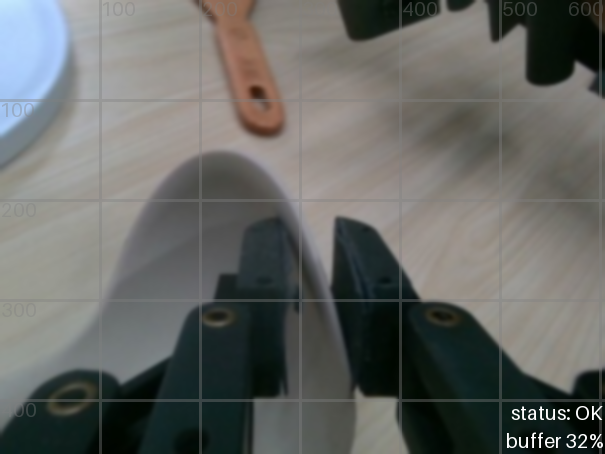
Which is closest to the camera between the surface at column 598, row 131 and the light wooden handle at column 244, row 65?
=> light wooden handle at column 244, row 65
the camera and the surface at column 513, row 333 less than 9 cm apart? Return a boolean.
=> false
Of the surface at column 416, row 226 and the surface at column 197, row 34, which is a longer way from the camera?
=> surface at column 197, row 34
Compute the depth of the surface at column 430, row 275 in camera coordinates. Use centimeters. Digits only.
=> 18.8
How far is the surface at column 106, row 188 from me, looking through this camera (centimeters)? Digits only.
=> 16.4
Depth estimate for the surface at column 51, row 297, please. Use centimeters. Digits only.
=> 13.3
